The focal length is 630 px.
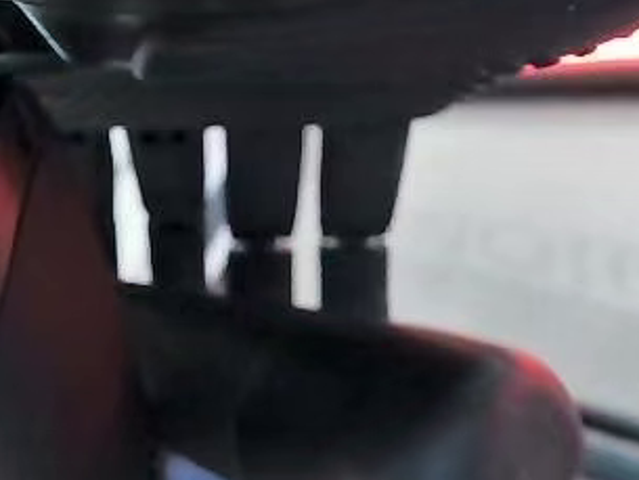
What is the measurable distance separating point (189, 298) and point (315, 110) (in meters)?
0.041

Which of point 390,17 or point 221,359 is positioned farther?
point 221,359

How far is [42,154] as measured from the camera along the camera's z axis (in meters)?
0.062

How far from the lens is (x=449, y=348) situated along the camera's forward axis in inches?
3.28

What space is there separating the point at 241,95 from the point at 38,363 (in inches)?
1.51

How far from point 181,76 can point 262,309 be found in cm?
4.4

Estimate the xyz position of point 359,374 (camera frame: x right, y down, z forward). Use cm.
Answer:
(0.5, 1.7, 8.4)

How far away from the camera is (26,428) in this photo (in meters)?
0.057

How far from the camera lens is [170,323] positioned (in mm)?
101

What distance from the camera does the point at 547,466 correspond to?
3.25 inches

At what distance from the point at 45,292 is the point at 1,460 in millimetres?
18

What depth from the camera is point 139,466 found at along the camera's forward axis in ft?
0.249

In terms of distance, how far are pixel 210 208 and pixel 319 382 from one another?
6.6 centimetres

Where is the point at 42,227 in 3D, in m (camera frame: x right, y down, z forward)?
(-0.027, -0.002, 0.059)

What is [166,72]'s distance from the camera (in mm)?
63

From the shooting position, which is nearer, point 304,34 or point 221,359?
point 304,34

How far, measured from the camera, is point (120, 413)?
71 millimetres

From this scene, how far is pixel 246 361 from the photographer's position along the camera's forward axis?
0.301 feet

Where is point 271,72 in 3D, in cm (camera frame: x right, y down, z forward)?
(-0.5, -1.6, 6.7)
